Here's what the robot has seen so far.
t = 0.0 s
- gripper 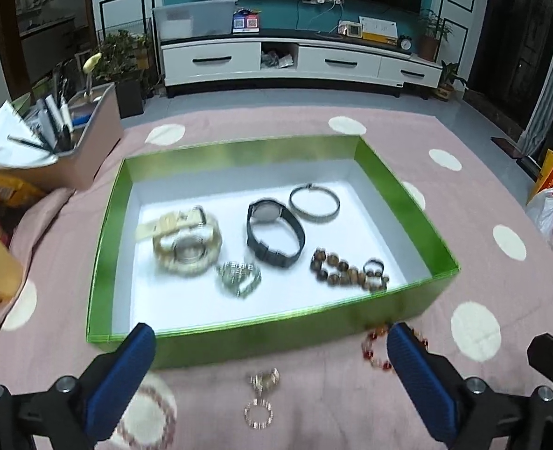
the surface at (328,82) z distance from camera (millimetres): 1806
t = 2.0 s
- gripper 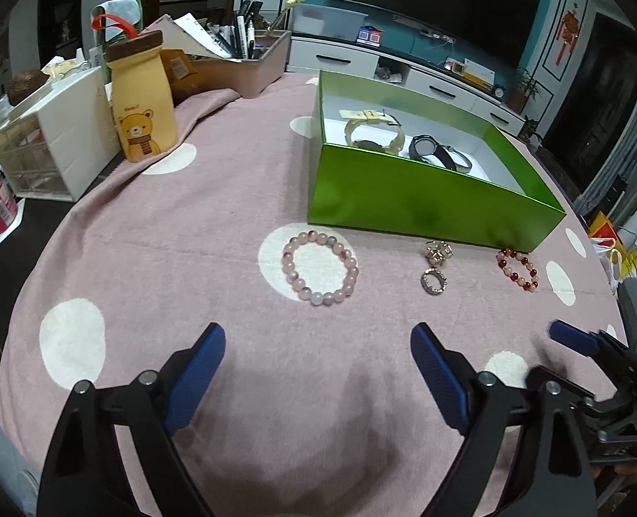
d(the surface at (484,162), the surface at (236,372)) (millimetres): 423
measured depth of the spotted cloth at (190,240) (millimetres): 179
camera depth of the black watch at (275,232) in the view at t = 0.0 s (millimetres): 307
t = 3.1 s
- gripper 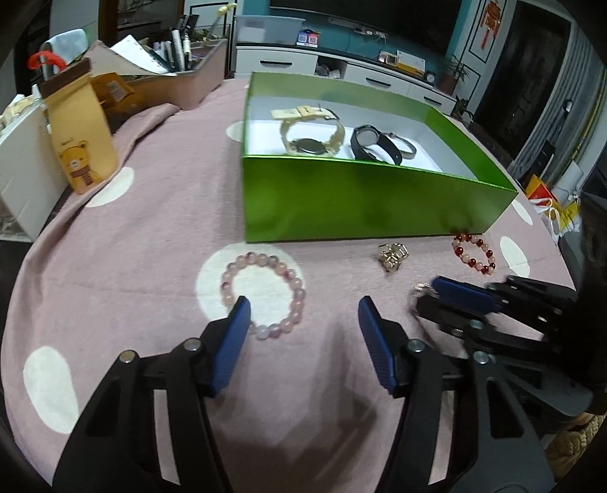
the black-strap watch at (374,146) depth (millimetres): 292
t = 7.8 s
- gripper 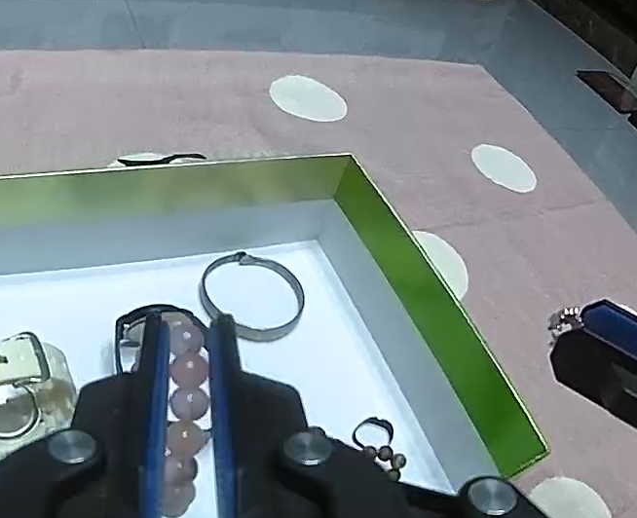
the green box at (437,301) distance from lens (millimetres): 301
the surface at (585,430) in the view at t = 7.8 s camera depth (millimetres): 359
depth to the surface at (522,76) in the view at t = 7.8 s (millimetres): 1948
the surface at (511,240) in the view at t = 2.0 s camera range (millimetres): 223
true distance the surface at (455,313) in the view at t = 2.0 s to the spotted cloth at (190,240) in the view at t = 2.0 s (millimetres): 212
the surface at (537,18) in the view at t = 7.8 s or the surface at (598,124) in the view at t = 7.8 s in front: surface at (598,124) in the view at t = 7.8 s
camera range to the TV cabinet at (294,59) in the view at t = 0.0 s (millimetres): 1663
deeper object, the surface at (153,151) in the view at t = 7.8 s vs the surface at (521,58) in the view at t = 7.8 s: surface at (521,58) in the view at t = 7.8 s
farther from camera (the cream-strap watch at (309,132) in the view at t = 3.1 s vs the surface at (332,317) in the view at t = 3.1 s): cream-strap watch at (309,132) in the view at t = 3.1 s
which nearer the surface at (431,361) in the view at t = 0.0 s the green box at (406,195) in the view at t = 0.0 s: surface at (431,361) in the view at t = 0.0 s
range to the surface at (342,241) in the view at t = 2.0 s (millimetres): 203
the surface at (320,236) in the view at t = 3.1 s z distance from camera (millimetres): 175
